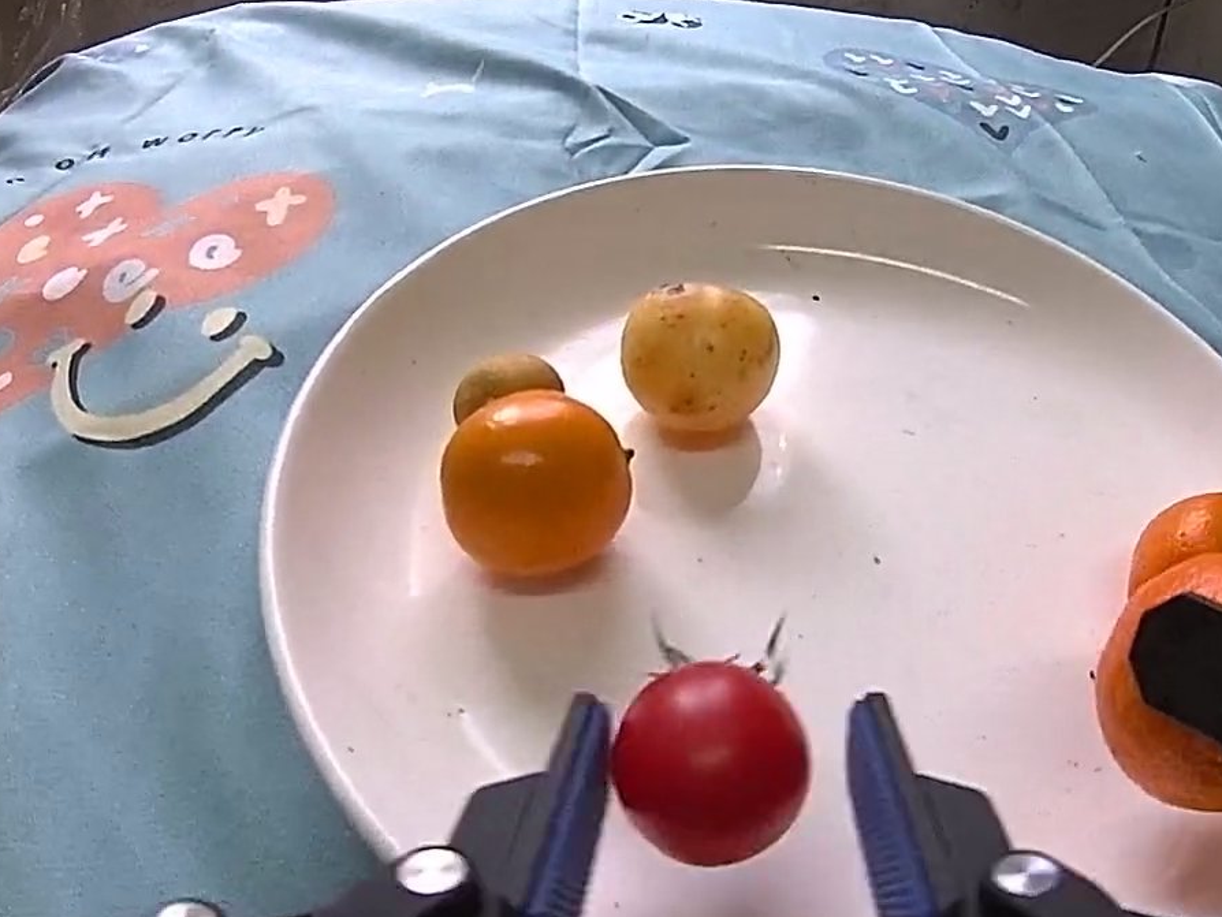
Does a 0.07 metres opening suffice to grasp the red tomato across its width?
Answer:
Yes.
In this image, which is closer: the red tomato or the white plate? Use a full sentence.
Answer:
Between the red tomato and the white plate, the lens is nearest to the red tomato.
